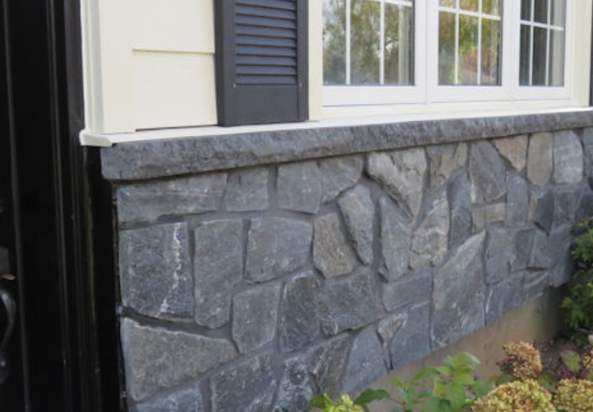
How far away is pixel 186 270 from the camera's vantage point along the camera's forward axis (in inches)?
85.0

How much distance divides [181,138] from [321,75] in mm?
697

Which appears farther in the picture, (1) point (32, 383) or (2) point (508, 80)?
(2) point (508, 80)

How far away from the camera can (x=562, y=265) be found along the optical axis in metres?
4.20

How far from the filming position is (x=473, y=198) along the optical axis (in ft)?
11.1

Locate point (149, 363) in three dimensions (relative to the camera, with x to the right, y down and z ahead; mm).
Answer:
(-343, 377, 2092)

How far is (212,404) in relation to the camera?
2.26 meters

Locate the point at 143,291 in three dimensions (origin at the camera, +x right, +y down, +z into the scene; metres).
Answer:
(-0.35, 0.20, 2.06)

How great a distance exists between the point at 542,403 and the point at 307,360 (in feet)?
3.28

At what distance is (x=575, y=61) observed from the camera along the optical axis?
14.6 ft

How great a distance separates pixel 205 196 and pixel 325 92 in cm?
73

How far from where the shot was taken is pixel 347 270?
272 centimetres

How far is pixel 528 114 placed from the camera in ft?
12.2

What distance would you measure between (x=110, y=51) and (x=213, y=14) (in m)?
0.36

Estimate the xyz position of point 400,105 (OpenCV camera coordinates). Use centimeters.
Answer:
(39, -37, 309)

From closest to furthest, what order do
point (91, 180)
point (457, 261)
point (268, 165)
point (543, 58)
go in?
point (91, 180), point (268, 165), point (457, 261), point (543, 58)

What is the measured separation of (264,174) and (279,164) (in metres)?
0.06

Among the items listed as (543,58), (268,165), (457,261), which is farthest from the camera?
(543,58)

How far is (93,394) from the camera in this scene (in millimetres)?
2070

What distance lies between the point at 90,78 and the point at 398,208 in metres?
1.29

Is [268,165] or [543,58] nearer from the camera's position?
[268,165]

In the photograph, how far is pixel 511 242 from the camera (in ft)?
12.2

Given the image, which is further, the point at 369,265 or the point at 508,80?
the point at 508,80
